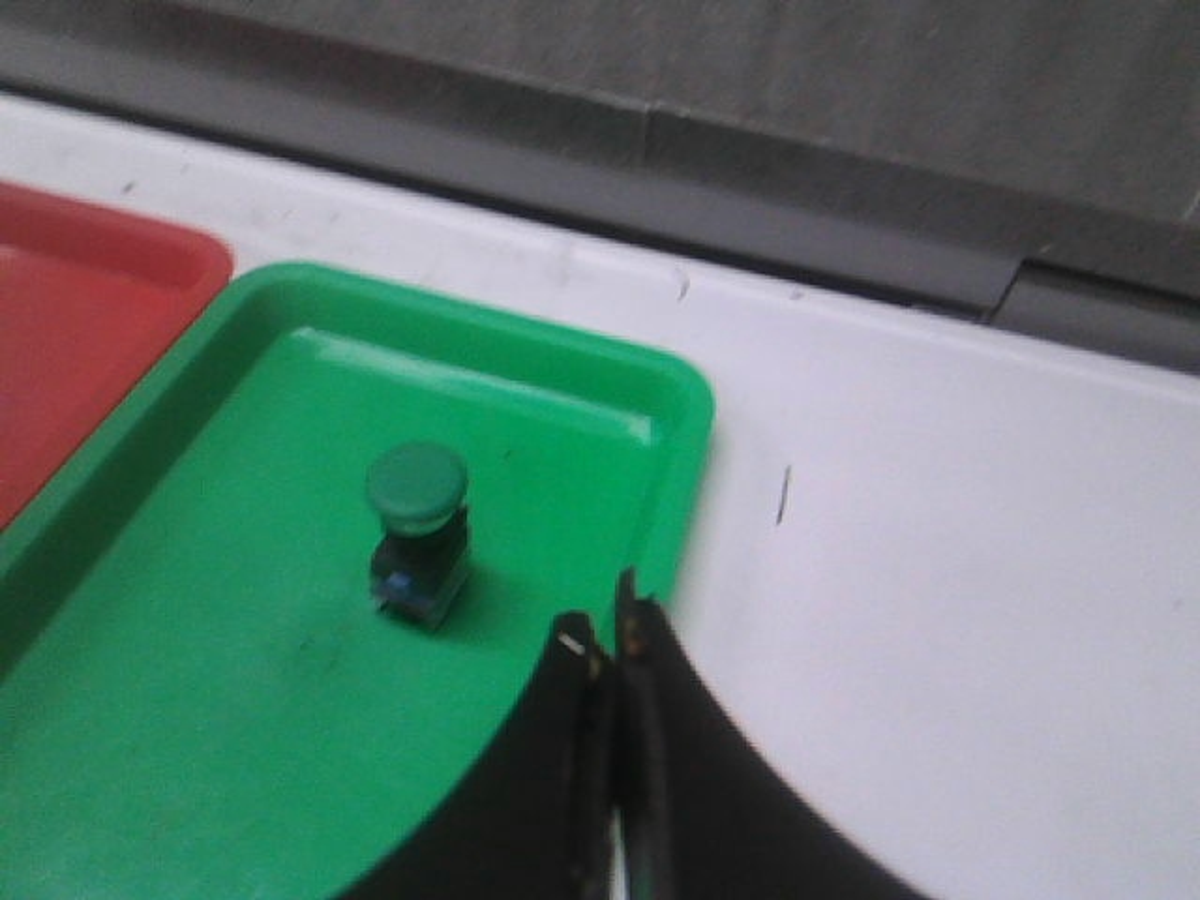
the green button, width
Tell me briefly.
Close to 36 millimeters.
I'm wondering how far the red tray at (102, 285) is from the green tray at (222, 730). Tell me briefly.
Best guess: 285 millimeters.
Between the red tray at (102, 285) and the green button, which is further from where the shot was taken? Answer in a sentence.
The red tray sits farther back.
